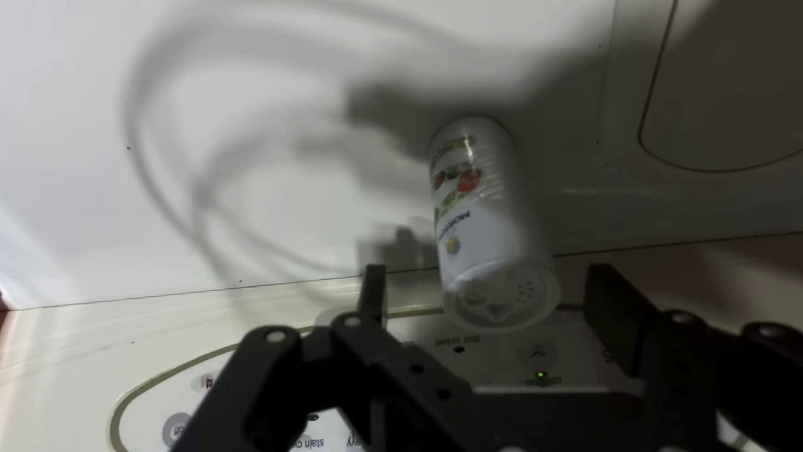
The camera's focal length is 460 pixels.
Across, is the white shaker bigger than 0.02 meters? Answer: yes
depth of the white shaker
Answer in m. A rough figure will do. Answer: ~0.16 meters
